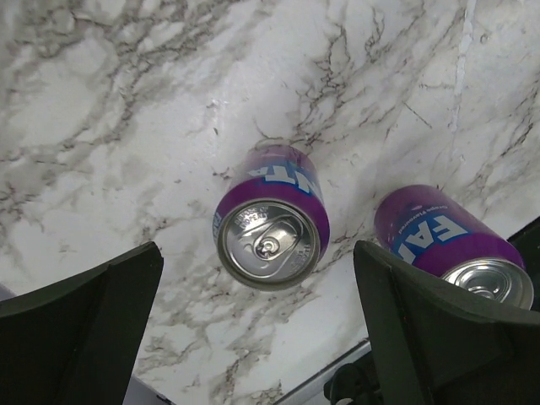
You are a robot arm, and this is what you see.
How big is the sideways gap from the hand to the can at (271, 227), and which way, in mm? Right 6 mm
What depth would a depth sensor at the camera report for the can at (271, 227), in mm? 166 mm
